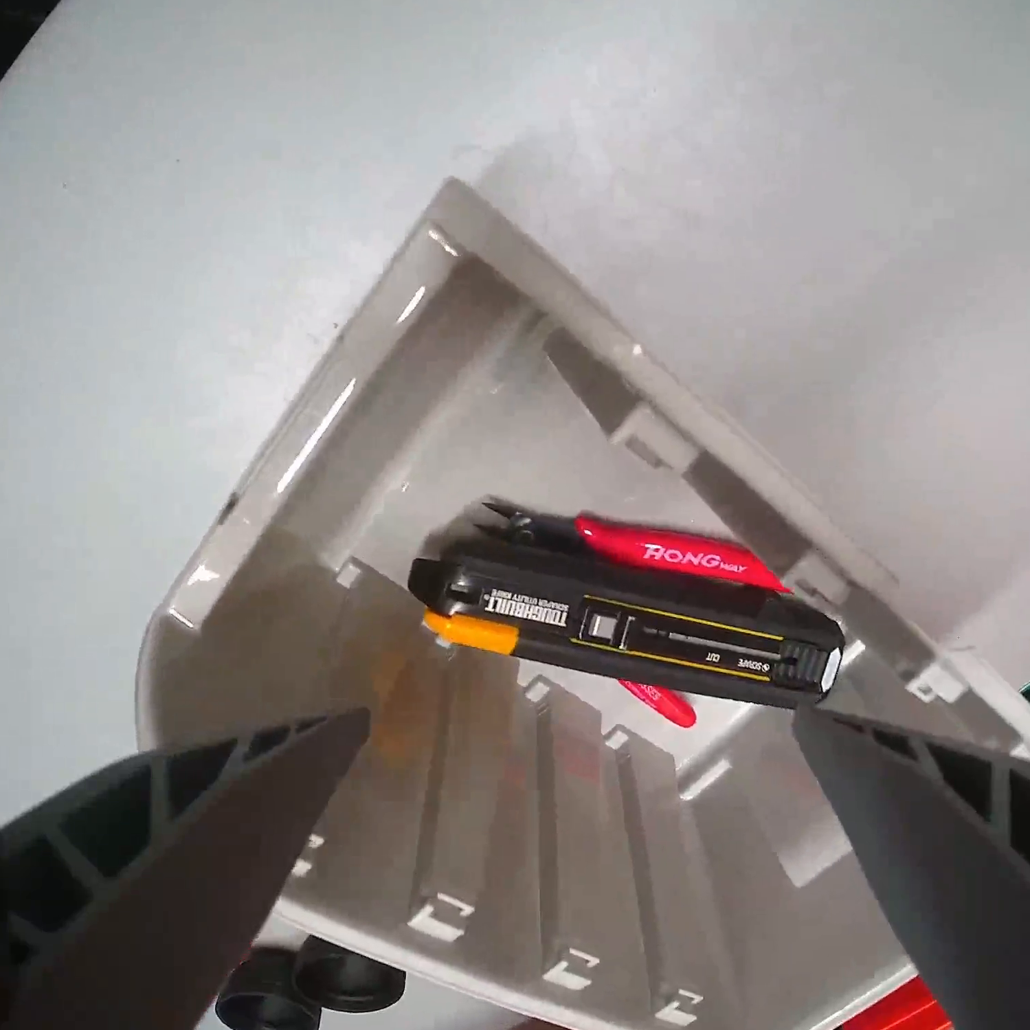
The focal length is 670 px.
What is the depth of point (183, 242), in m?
0.193
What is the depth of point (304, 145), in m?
0.185
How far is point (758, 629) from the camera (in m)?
0.238
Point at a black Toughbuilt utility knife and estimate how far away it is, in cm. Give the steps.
Location: (627, 635)
Endpoints: (409, 580), (841, 661)
Span in pixels = √((841 - 409)² + (661 - 580)²) = 440 px
Physical span ≈ 16.2 cm
Distance from the camera = focal length · physical span / span in pixels = 670 · 16.2 / 440 = 24.7 cm
